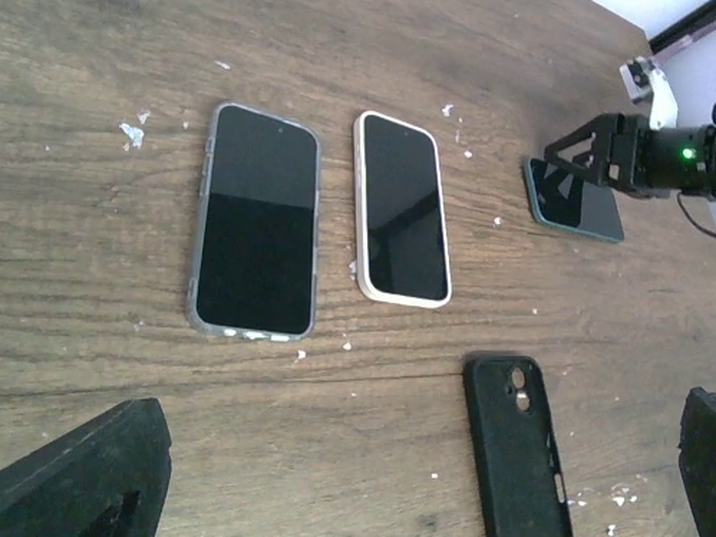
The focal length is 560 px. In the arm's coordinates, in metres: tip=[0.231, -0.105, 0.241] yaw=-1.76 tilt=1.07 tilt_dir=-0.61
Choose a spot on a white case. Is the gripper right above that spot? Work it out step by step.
White case: pixel (372, 292)
Going straight down, the gripper lands at: (126, 492)
Gap right in the picture ~ 0.124 m
Gap up in the picture ~ 0.127 m
Picture right, in the arm's axes = (cos(yaw), sin(yaw)) = (cos(-1.76), sin(-1.76)) = (-0.188, -0.982)
Picture up, in the arm's axes = (-sin(yaw), cos(yaw)) = (0.982, -0.188)
Move = gap right * picture right + gap up * picture up = 0.124 * (-0.188, -0.982) + 0.127 * (0.982, -0.188) = (0.101, -0.146) m
New position = tip + move = (0.231, -0.105) + (0.101, -0.146) = (0.332, -0.251) m
Distance to move = sqrt(0.101**2 + (-0.146)**2) = 0.178 m
Lined up (within 0.02 m)? 0.178 >= 0.02, so no
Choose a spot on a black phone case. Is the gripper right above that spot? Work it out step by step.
Black phone case: pixel (524, 510)
Going straight down, the gripper lands at: (126, 492)
Gap right in the picture ~ 0.260 m
Gap up in the picture ~ -0.004 m
Picture right, in the arm's axes = (cos(yaw), sin(yaw)) = (cos(-1.76), sin(-1.76)) = (-0.188, -0.982)
Picture up, in the arm's axes = (-sin(yaw), cos(yaw)) = (0.982, -0.188)
Move = gap right * picture right + gap up * picture up = 0.260 * (-0.188, -0.982) + (-0.004) * (0.982, -0.188) = (-0.053, -0.255) m
New position = tip + move = (0.231, -0.105) + (-0.053, -0.255) = (0.178, -0.360) m
Distance to move = sqrt((-0.053)**2 + (-0.255)**2) = 0.260 m
Lined up (within 0.02 m)? 0.260 >= 0.02, so no
